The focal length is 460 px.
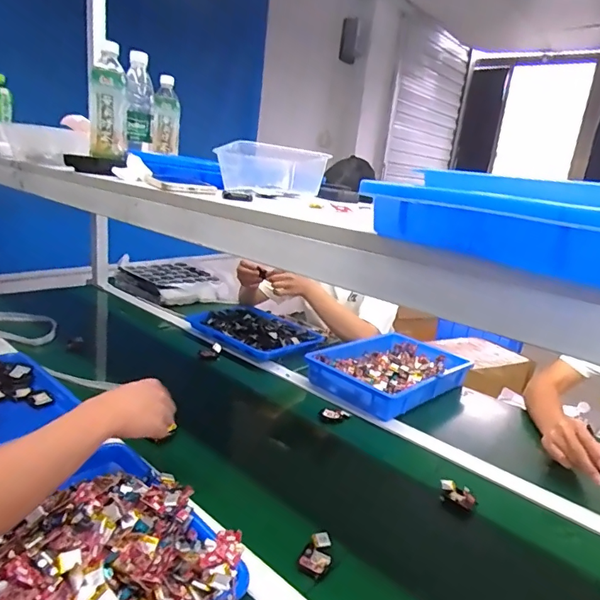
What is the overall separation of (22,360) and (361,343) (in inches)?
28.95

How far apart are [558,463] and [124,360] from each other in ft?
4.099

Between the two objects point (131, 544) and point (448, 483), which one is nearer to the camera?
point (131, 544)

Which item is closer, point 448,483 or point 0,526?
point 0,526

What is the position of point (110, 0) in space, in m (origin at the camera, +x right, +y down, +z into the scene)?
(-0.536, -0.846, 1.309)

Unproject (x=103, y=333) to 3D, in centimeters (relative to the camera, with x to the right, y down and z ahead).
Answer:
(-68.2, 11.4, 160.5)

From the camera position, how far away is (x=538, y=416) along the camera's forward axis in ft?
3.159

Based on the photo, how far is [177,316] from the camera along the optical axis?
1309 millimetres

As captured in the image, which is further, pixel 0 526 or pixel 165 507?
pixel 165 507

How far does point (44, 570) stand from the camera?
445 mm

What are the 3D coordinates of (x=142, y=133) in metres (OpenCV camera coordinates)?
(-0.301, -0.318, 0.884)

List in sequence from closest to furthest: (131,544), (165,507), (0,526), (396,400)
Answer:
1. (0,526)
2. (131,544)
3. (165,507)
4. (396,400)

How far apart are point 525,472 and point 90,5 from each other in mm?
1517

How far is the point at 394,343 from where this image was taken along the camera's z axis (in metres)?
1.214

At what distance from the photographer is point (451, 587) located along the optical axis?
2.224ft

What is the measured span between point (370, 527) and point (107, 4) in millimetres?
1471

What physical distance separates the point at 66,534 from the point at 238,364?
2.122 feet

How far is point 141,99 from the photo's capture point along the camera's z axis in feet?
2.851

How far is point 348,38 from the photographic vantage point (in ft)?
8.534

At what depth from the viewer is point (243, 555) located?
521 mm

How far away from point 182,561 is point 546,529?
1.907 ft

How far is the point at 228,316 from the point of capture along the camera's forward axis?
125.7 cm

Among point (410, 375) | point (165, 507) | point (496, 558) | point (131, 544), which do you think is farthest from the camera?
point (410, 375)
